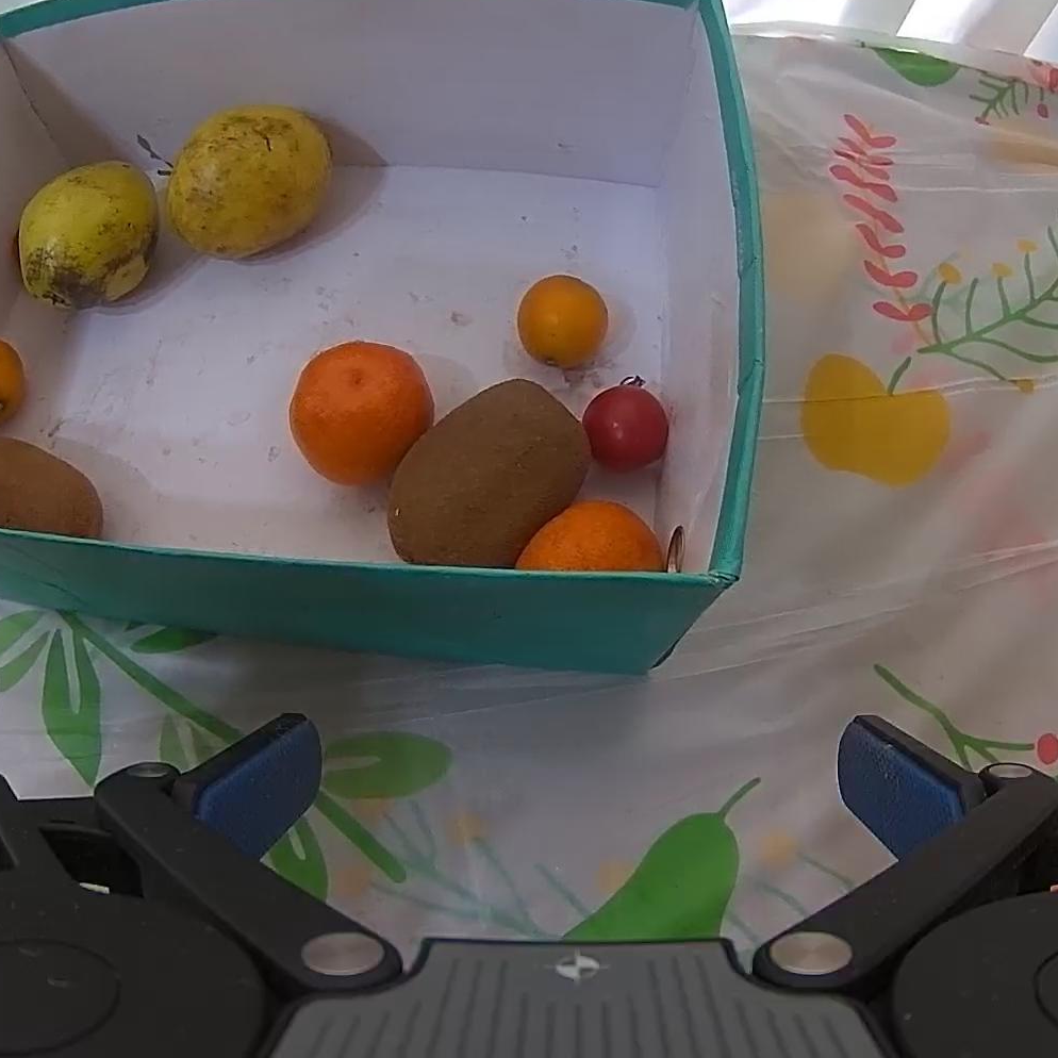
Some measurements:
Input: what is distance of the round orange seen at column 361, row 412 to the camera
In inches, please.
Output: Its depth is about 9.2 inches.
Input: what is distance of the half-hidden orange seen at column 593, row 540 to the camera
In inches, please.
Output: Its depth is about 8.6 inches.
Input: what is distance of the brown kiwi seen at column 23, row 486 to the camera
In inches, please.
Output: Its depth is about 8.7 inches.
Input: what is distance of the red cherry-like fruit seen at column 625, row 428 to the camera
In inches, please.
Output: Its depth is about 9.8 inches.
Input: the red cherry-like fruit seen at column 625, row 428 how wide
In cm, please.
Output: 2.7 centimeters
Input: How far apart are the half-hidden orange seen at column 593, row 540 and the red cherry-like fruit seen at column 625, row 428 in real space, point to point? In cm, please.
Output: I get 4.8 centimeters.
